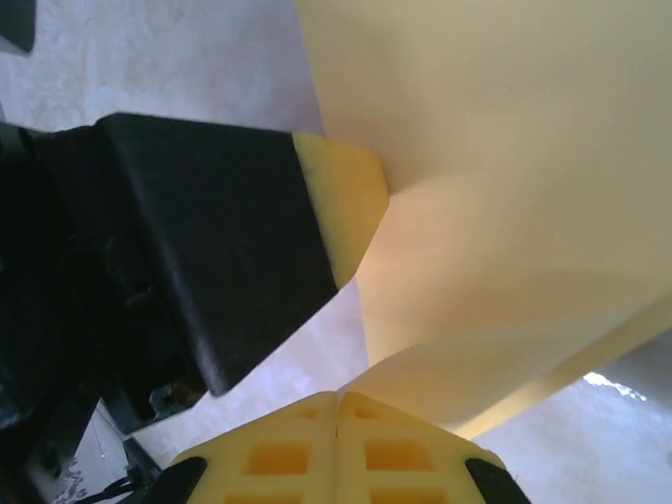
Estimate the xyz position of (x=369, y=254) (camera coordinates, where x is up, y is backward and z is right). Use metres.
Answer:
(0.001, -0.134, 0.011)

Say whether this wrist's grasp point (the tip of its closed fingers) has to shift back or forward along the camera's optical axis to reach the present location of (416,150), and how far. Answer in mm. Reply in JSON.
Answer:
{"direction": "forward", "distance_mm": 19}

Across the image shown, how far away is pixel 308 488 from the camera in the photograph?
0.055 m

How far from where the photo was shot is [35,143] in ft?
0.212

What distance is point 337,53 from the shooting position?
0.122 meters

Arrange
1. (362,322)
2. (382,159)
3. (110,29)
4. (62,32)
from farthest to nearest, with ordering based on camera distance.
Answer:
(62,32) > (110,29) > (362,322) > (382,159)

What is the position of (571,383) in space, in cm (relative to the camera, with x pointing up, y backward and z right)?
(-3.0, -9.7, 5.6)

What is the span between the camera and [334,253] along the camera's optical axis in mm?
91

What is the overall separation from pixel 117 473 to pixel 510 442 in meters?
0.405

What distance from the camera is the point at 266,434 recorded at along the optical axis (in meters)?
0.071

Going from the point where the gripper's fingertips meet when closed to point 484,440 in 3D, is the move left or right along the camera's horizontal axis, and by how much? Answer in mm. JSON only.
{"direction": "right", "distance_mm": 43}

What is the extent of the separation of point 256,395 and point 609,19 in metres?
0.201

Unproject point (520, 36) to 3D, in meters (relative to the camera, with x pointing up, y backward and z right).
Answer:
(0.047, -0.088, 0.039)

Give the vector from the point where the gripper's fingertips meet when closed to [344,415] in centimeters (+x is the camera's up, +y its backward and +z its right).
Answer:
(0.6, 1.6, 0.1)

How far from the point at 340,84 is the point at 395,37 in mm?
22

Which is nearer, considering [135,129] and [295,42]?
[135,129]

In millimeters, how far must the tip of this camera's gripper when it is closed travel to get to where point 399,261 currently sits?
50

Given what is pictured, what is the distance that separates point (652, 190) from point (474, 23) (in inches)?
2.06

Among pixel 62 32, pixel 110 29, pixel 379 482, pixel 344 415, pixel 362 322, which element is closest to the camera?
pixel 379 482

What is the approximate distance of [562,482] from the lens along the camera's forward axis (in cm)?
10.6

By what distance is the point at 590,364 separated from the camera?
0.304ft

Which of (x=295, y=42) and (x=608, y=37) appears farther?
(x=295, y=42)

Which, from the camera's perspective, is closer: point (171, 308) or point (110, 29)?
point (171, 308)

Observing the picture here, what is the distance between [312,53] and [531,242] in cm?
8.7

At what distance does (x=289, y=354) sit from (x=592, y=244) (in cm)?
12.8

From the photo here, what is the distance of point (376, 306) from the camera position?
13.7 cm

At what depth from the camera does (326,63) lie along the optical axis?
12.6 cm
